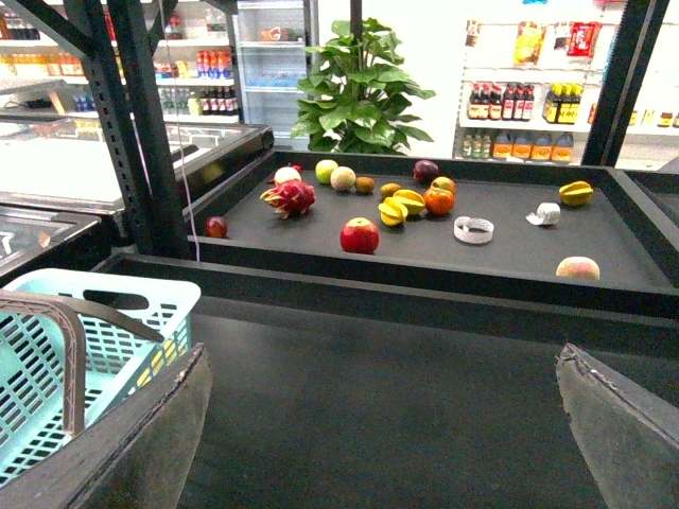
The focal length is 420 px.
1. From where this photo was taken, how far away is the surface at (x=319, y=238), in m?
Roughly 1.150 meters
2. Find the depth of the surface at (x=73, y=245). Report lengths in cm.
Roughly 83.6 centimeters
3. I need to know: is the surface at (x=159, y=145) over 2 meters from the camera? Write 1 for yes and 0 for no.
0
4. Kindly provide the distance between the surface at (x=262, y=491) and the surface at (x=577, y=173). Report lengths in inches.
Roughly 54.9 inches
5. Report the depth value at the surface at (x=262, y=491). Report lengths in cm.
Roughly 53.5 centimeters
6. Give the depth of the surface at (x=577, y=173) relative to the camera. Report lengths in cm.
Roughly 142.0 centimeters
